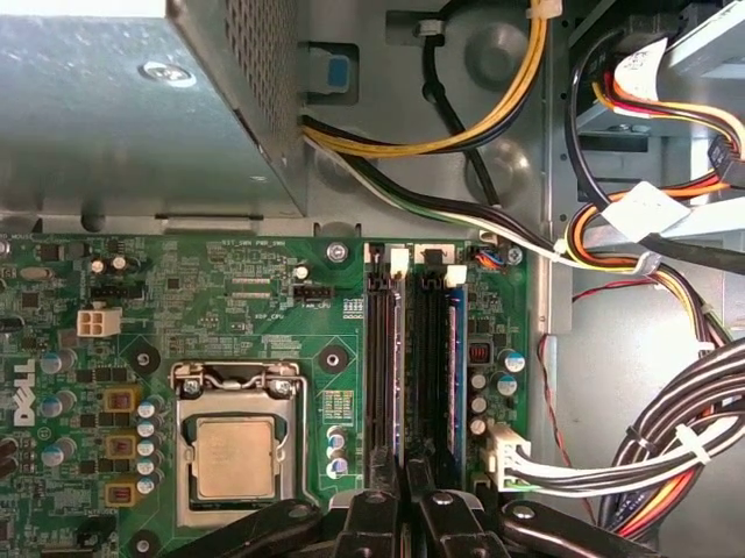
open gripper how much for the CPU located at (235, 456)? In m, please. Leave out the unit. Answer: 0.031
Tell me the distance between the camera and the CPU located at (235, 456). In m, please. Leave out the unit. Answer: 0.181
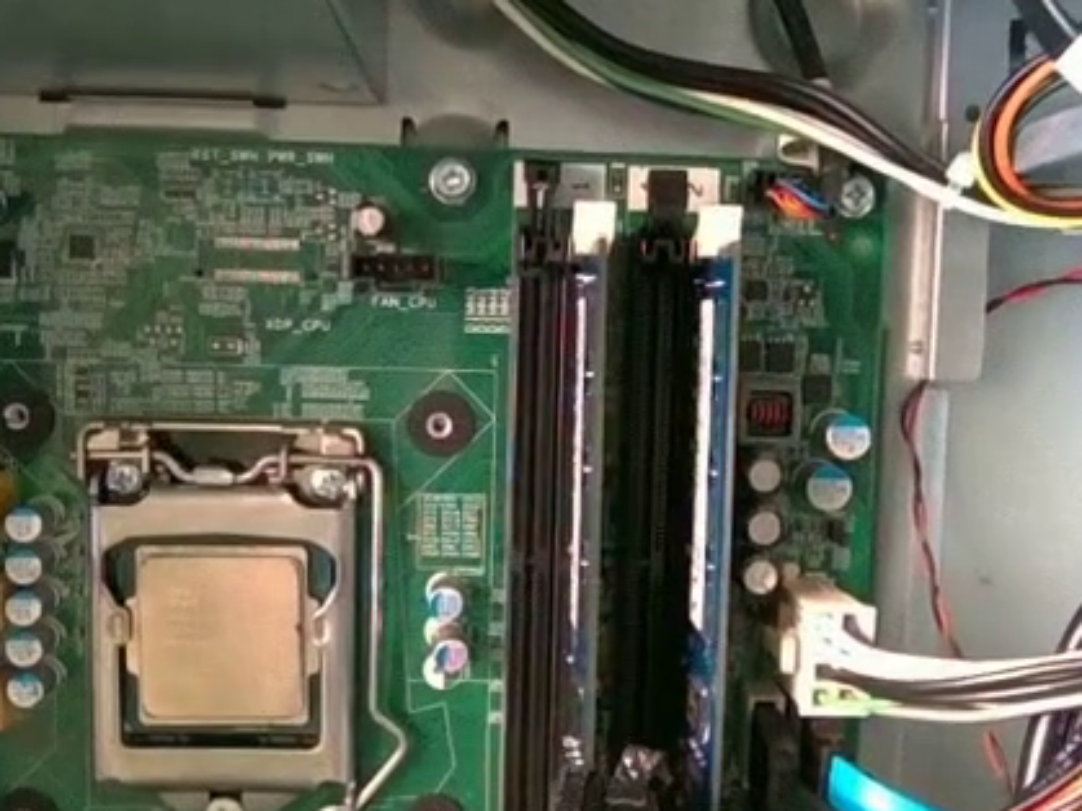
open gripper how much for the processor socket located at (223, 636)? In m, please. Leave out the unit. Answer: 0.030
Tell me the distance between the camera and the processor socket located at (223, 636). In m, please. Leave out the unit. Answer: 0.181
